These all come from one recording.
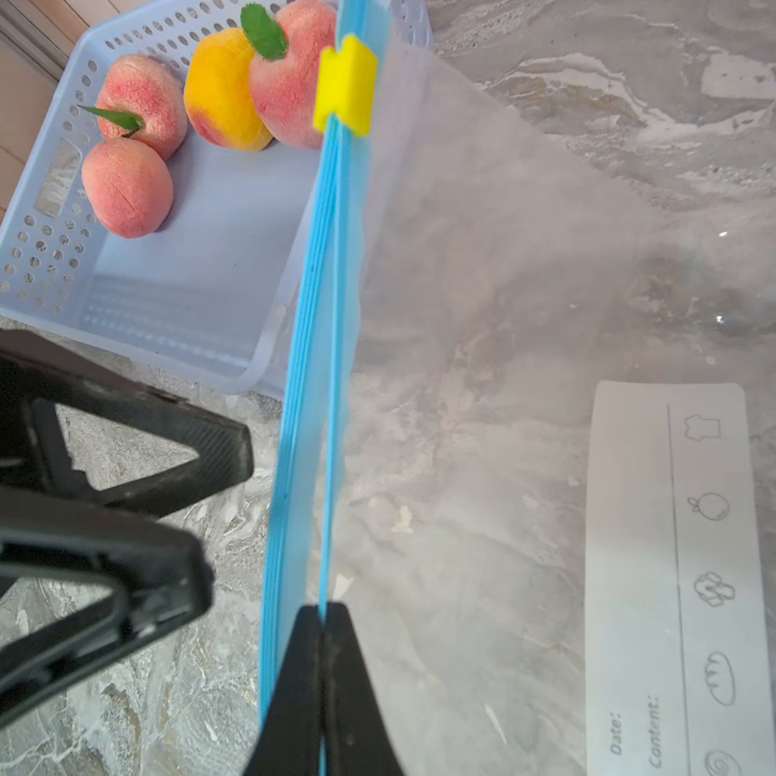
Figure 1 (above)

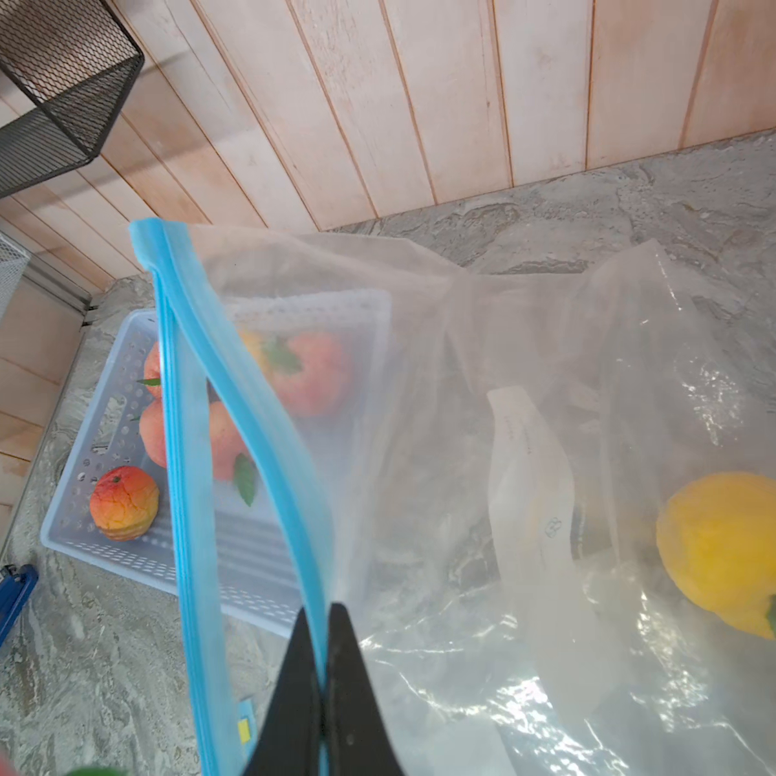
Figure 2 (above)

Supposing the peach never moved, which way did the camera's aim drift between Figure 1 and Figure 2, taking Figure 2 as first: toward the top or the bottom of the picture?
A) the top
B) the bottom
B
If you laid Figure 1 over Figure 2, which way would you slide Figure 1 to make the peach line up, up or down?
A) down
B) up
A
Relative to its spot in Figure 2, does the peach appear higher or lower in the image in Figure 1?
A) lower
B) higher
B
